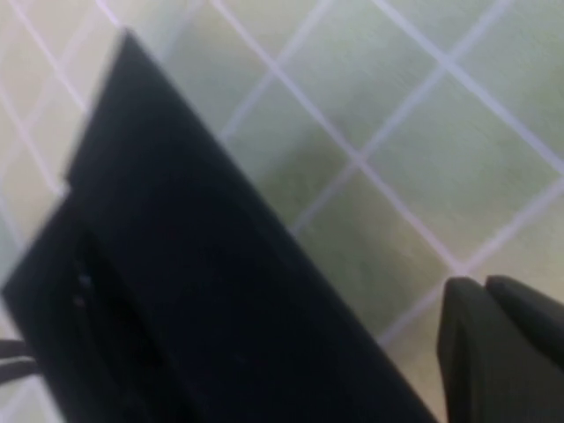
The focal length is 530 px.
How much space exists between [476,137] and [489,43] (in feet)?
0.093

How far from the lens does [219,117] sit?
210 millimetres

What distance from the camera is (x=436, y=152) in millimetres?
166

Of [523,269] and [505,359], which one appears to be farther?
[523,269]

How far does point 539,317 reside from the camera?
9.8cm

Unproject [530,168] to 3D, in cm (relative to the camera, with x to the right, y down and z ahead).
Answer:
(7.1, -1.5, 15.3)

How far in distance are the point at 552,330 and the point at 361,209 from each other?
89mm

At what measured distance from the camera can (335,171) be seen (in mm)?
184

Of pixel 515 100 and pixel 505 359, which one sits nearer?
pixel 505 359

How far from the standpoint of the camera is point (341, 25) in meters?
0.185

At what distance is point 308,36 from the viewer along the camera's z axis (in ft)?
0.626

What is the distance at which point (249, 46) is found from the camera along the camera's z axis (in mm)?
204

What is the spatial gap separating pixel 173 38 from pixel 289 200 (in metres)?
0.090

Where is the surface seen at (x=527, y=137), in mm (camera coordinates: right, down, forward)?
(70, -25, 154)

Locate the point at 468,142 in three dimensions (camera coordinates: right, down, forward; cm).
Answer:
(5.7, -2.4, 16.2)

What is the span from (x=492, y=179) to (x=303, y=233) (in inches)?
2.53

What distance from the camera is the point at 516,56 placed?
0.513ft

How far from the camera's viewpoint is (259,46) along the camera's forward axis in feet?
0.661

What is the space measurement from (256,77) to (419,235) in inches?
3.38

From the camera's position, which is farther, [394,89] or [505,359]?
[394,89]

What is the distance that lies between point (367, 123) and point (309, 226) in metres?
0.040
